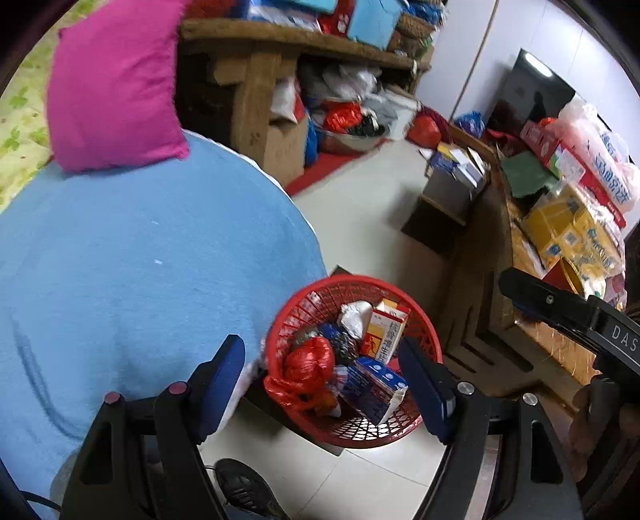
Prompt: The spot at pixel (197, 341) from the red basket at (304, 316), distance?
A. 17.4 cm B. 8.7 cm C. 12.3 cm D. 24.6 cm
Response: A.

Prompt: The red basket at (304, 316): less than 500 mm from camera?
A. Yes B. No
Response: A.

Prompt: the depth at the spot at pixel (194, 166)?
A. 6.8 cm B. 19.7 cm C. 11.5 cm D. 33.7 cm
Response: D.

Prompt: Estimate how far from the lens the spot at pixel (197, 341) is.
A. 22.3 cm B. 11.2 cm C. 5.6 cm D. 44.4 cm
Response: A.

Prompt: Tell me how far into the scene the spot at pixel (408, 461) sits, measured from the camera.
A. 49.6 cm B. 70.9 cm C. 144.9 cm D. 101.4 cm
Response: A.

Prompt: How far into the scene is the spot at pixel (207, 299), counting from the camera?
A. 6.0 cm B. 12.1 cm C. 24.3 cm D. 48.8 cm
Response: C.

